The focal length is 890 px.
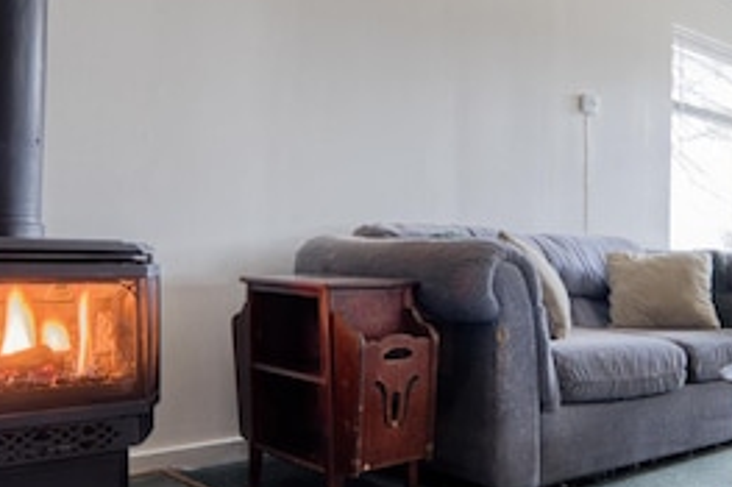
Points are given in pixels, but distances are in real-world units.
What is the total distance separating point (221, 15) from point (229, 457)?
152 centimetres

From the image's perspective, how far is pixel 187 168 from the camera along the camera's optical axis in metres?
3.11

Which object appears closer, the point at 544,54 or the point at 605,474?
the point at 605,474

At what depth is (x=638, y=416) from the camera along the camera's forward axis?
117 inches

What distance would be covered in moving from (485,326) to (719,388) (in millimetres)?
1186

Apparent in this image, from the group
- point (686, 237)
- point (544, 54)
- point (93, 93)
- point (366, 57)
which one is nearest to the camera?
point (93, 93)

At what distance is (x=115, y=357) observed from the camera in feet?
7.72

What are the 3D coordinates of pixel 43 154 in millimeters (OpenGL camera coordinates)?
(-885, 260, -2738)

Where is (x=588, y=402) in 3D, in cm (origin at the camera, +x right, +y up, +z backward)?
(72, -51, -282)

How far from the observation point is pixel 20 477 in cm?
227

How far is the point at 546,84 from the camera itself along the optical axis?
417 cm

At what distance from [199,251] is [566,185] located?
6.28 ft

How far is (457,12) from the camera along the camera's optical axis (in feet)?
12.5

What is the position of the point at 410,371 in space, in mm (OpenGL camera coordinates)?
(143, -370, -2662)

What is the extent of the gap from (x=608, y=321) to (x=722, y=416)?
0.71 meters

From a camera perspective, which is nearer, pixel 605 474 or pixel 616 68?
pixel 605 474

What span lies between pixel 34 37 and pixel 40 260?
630 mm

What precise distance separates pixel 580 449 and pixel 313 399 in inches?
33.4

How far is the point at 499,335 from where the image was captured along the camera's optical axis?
8.57 feet

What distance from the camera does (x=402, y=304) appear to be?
275 centimetres

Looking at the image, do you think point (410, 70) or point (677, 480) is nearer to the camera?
point (677, 480)

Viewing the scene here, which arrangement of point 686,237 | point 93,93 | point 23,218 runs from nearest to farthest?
point 23,218, point 93,93, point 686,237

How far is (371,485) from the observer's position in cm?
301
